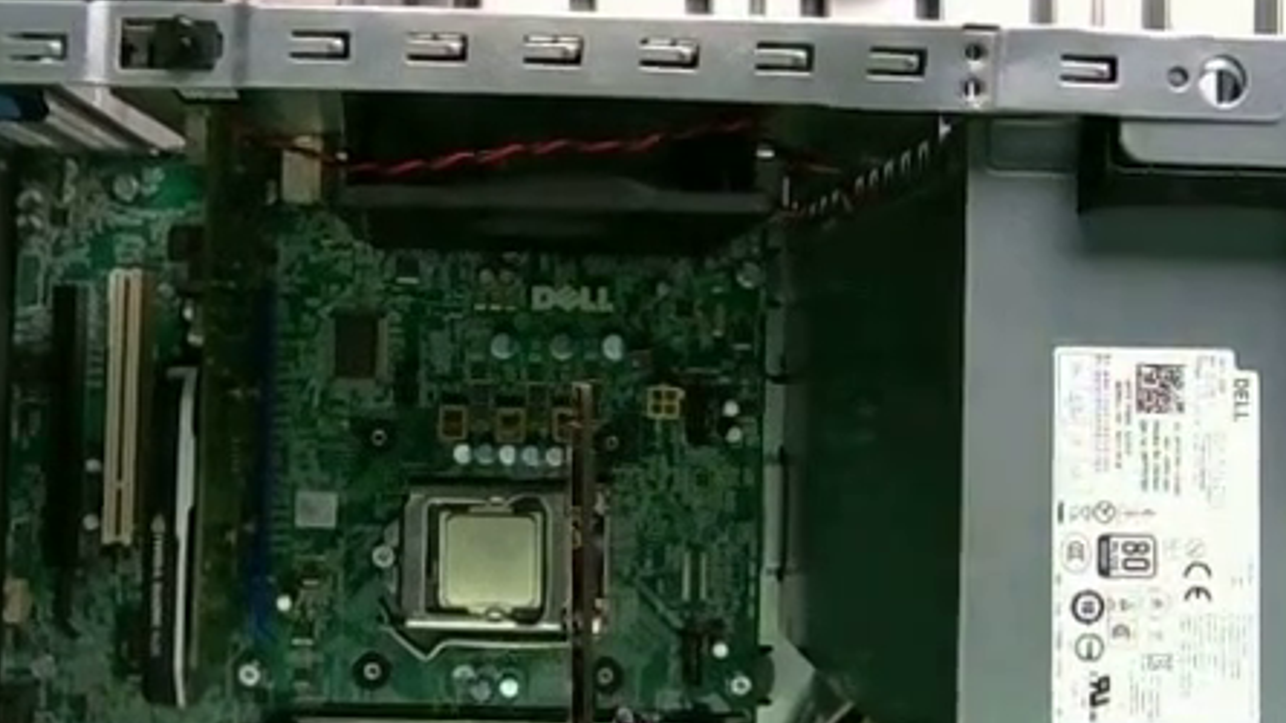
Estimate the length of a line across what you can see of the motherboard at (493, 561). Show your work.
Actual span ≈ 24.2 cm
Edge pixels: (9, 532), (759, 578)
Span in pixels = √((759 − 9)² + (578 − 532)²) = 751 px
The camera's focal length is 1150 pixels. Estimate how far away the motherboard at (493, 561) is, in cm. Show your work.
Distance = focal length × actual span / span in pixels = 1150 × 24.2 / 751 = 37.1 cm
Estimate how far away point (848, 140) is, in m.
0.26
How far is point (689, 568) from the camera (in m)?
0.37
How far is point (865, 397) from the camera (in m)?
0.29
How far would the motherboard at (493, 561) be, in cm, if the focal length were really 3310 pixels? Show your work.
Distance = focal length × actual span / span in pixels = 3310 × 24.2 / 751 = 106.7 cm
